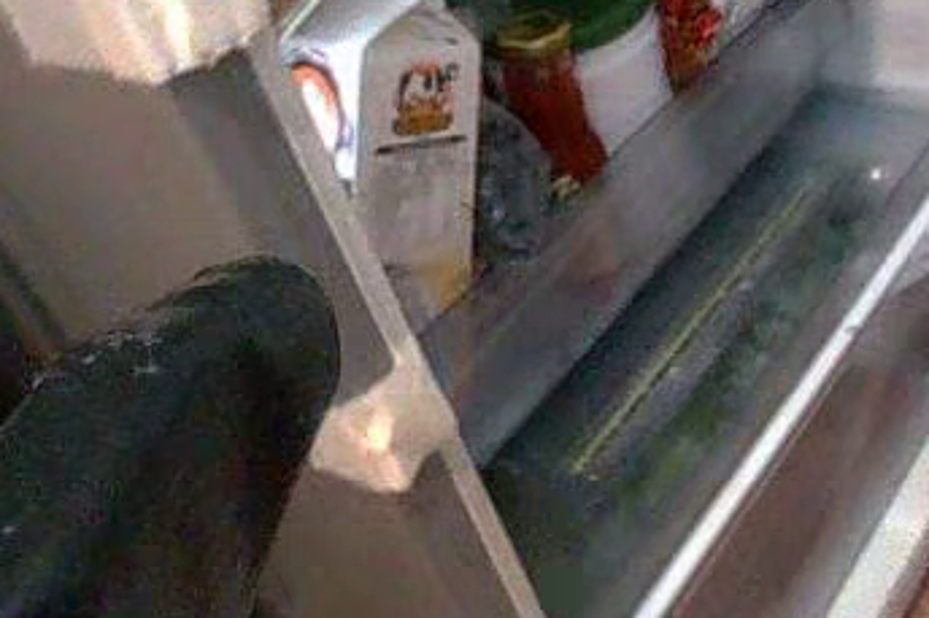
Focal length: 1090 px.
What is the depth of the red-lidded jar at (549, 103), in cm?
60.7
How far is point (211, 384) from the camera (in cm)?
7.4
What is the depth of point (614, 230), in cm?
65.4
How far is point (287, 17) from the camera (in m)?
0.486
